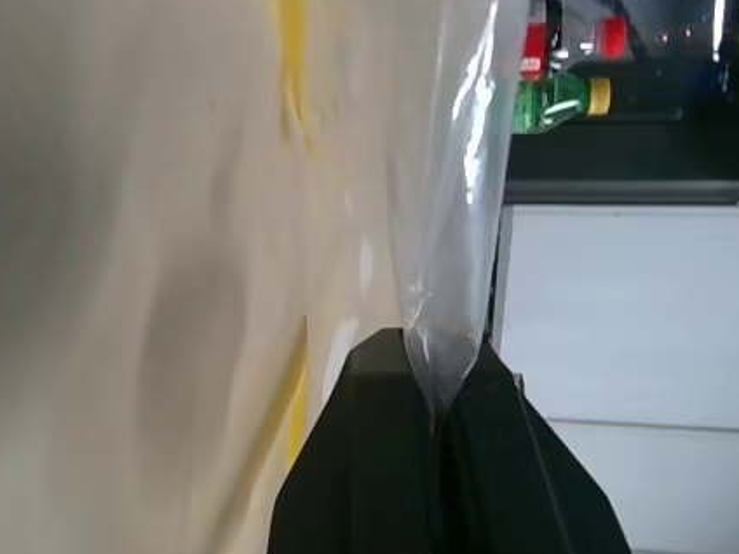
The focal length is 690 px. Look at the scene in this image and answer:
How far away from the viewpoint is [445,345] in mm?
80

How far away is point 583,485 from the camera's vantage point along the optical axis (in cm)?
7.0

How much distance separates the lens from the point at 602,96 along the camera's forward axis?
25.14 inches

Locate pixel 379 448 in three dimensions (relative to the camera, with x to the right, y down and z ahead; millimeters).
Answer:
(1, 17, 68)

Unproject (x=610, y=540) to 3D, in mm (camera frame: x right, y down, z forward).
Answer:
(23, 25, 65)

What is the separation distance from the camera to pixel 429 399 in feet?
0.252

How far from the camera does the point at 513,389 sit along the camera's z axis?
0.076 meters

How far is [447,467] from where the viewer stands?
0.071 metres

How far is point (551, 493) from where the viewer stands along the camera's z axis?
6.5 centimetres

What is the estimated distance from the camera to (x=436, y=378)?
78mm
